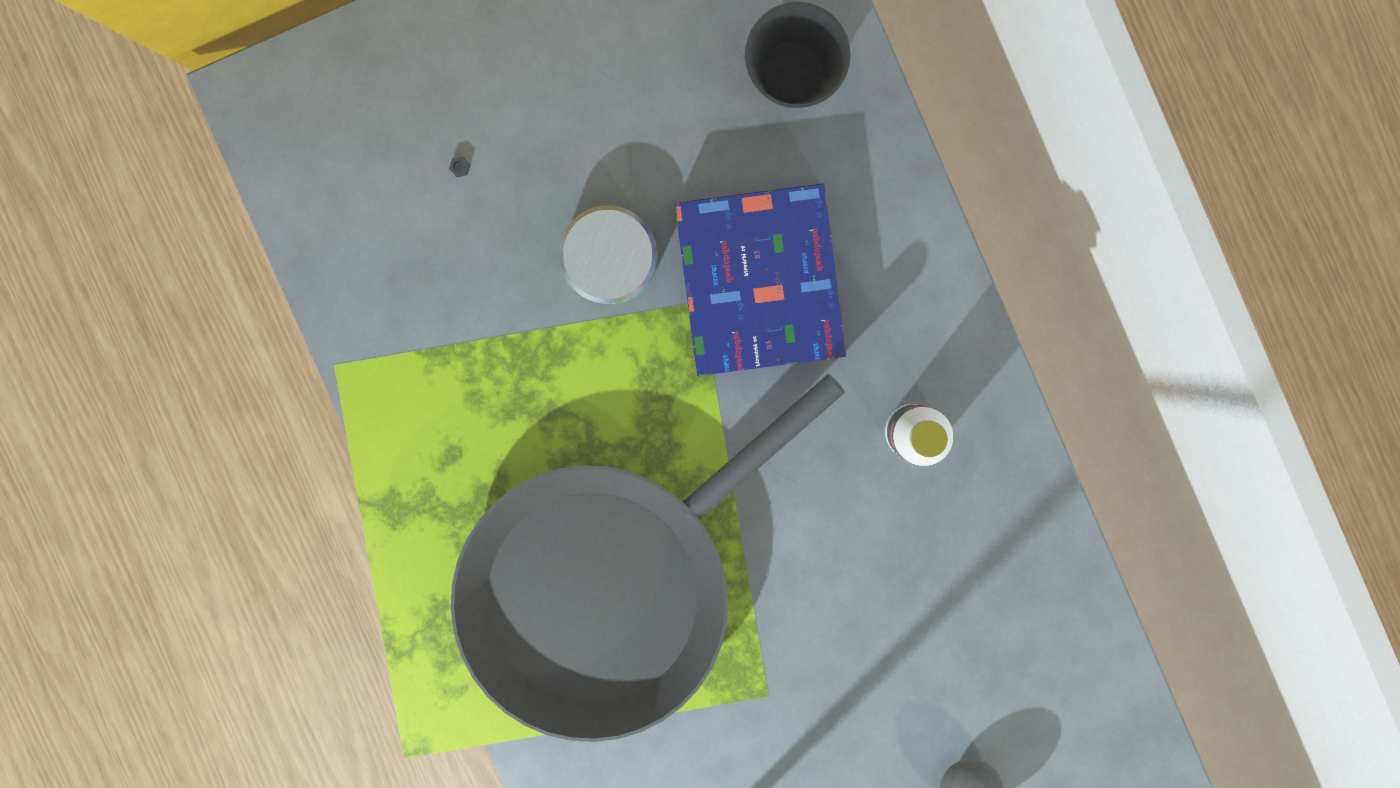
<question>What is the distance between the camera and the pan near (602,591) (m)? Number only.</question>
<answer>1.63</answer>
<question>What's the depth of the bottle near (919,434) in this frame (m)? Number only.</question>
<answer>1.51</answer>
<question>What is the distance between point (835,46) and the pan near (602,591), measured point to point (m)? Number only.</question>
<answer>0.51</answer>
